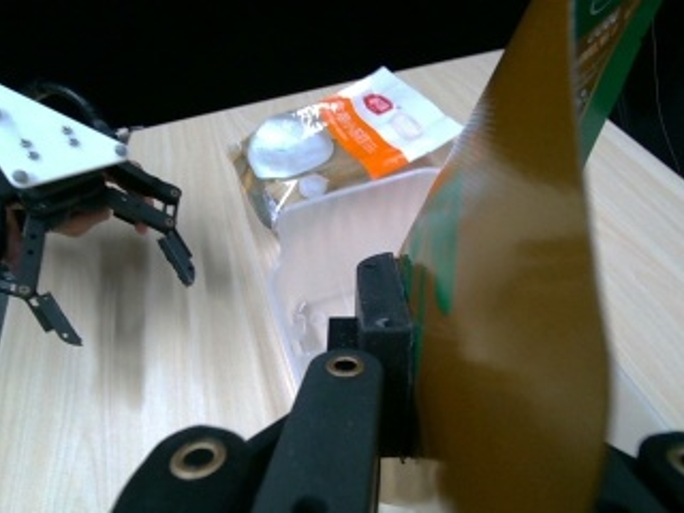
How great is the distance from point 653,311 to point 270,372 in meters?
0.28

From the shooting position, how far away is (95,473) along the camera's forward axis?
292 millimetres

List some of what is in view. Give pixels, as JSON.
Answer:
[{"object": "pouch", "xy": [518, 321]}]

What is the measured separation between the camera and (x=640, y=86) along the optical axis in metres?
1.24

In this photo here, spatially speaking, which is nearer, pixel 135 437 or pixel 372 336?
pixel 372 336

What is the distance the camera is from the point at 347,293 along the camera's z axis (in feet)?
1.20

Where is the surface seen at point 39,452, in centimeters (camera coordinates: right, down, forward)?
(-19.7, 12.8, 30.4)

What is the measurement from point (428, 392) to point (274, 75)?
690mm

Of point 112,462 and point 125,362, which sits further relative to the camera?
point 125,362

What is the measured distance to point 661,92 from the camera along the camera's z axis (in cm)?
120.8

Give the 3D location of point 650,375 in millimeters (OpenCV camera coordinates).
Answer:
(206, 79, 304)

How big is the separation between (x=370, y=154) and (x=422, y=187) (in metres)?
0.12

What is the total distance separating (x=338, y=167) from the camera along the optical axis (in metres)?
0.42

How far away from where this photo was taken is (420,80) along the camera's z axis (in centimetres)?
57.7

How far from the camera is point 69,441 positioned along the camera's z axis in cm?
30.7

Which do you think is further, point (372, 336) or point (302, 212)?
point (302, 212)

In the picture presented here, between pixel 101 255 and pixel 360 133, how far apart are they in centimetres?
26.5

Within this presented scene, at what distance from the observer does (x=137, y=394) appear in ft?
1.07
